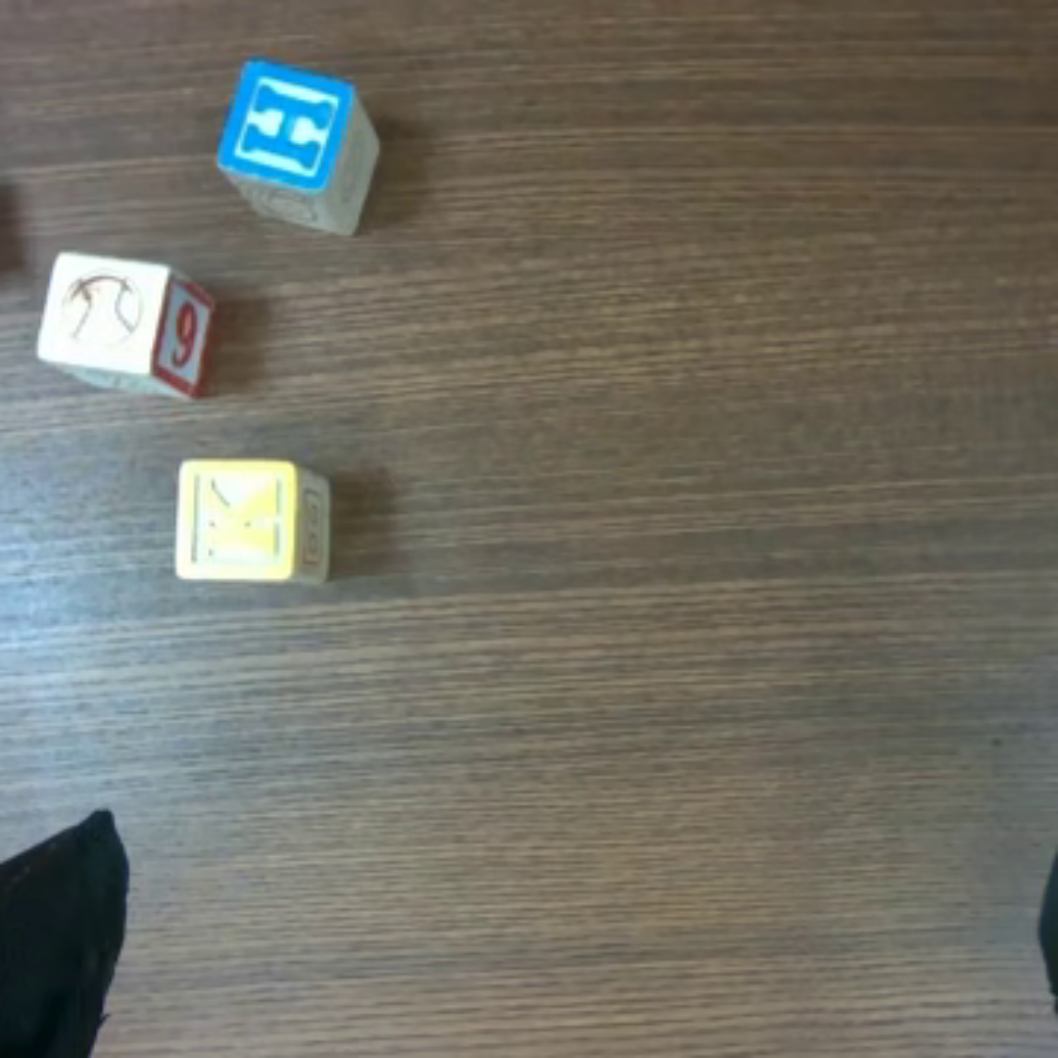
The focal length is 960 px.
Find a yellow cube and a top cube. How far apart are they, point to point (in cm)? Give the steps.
Yellow cube: pixel (257, 501), depth: about 23.7 cm
Top cube: pixel (295, 157), depth: about 24.7 cm
Gap in the image plane: about 9.0 cm
Depth gap = 24.7 - 23.7 = 1.0 cm
Straight-line distance = sqrt(gap in the image plane^2 + depth gap^2) = sqrt(9.0^2 + 1.0^2) = 9.1 cm
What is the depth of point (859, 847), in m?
0.256
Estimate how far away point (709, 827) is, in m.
0.257
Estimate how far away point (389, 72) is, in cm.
28.0
